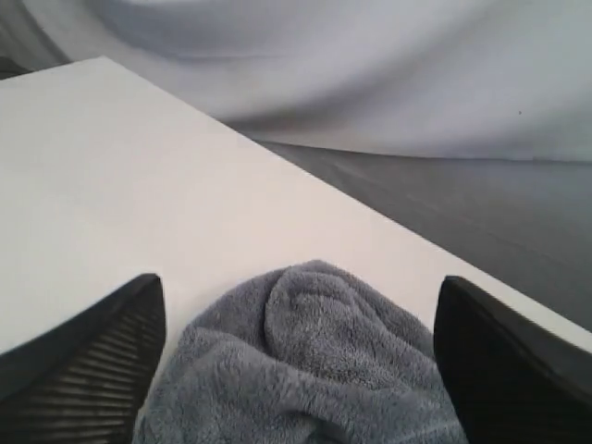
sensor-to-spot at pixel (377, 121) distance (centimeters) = 82.3
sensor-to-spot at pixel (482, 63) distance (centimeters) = 66.5
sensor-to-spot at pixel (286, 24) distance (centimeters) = 80.4
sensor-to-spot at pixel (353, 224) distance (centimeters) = 53.4
